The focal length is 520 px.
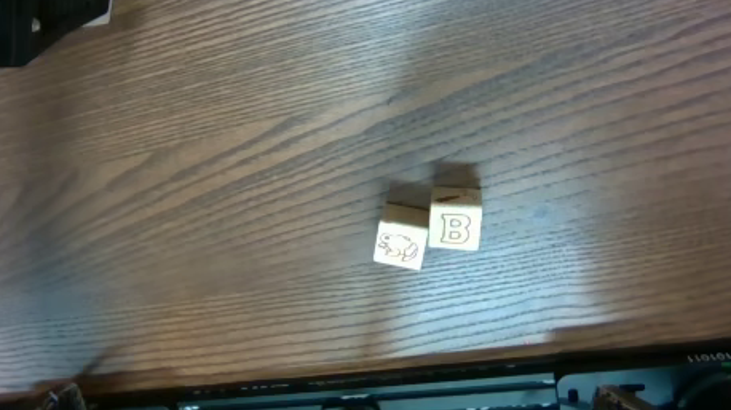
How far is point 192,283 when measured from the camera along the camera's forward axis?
0.40 m

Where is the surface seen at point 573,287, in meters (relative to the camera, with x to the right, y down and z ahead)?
(0.137, 0.055, 0.348)

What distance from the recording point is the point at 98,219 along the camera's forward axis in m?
0.39

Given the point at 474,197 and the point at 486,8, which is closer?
the point at 486,8

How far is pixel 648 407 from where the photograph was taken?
0.08 metres

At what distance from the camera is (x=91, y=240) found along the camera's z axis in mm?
397

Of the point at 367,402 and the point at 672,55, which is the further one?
the point at 367,402

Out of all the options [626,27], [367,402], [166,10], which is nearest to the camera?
[626,27]

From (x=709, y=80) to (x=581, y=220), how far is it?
0.10m

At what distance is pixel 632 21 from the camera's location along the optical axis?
28.5 cm

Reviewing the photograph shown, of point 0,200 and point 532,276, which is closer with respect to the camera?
point 532,276

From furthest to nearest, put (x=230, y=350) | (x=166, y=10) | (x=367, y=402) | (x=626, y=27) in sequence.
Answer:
(x=230, y=350)
(x=367, y=402)
(x=166, y=10)
(x=626, y=27)

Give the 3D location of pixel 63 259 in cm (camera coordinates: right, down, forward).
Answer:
(-25.0, 4.5, 40.9)

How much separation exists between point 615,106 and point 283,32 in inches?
7.76

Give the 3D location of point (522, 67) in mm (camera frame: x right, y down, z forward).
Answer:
(89, -78, 302)

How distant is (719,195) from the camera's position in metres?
0.31

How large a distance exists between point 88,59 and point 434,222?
10.03 inches

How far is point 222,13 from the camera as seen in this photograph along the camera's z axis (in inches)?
12.45

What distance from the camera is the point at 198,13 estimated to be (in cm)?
31.8

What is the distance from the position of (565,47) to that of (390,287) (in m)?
0.19

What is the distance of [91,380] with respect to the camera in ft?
1.51

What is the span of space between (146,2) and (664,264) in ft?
1.19

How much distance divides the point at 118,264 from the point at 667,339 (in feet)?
1.30
